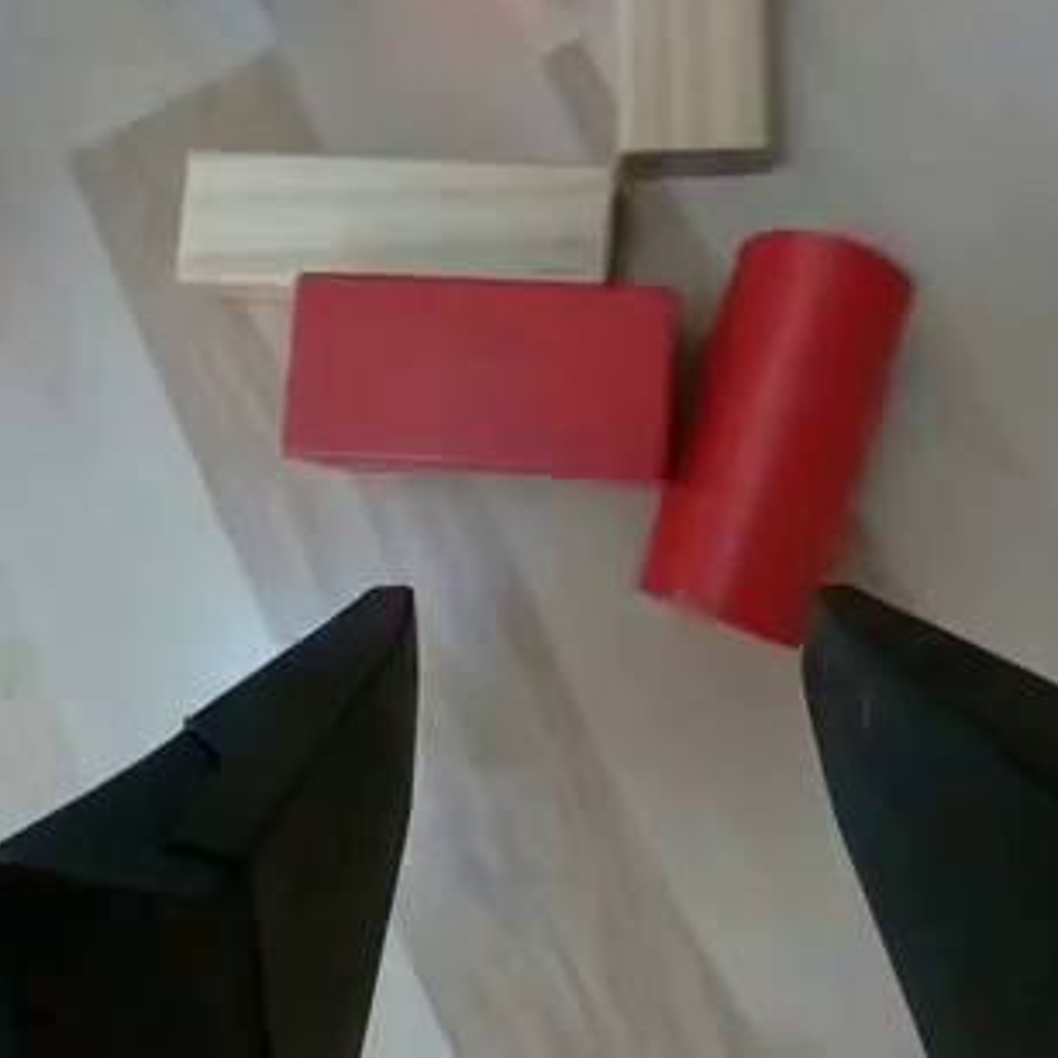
I'm curious how long the red cylindrical block located at (777, 435) is.
a: 3 cm
b: 6 cm
c: 1 cm
d: 2 cm
b

Calculate the distance from the red rectangular block located at (477, 380) to the red cylindrical block located at (777, 435).
a: 3 cm
b: 5 cm
b

What's the distance from my viewpoint to the red rectangular block located at (477, 380)?
a: 7 cm
b: 11 cm
c: 17 cm
c

